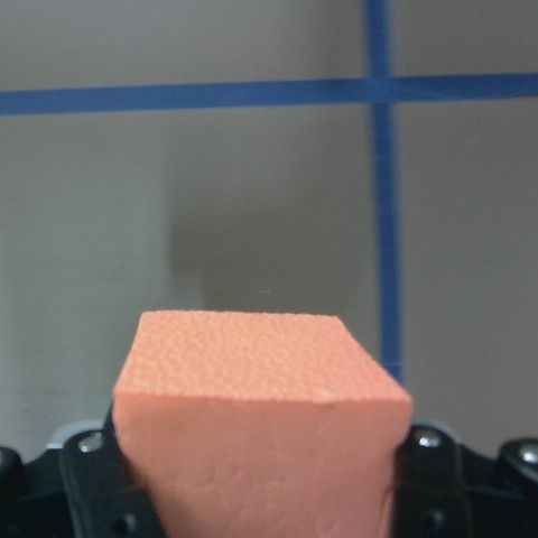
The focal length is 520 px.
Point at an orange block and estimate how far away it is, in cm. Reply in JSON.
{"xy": [259, 425], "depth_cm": 10.0}
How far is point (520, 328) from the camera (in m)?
0.23
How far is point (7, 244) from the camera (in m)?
0.23
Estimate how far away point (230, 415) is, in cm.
10.0
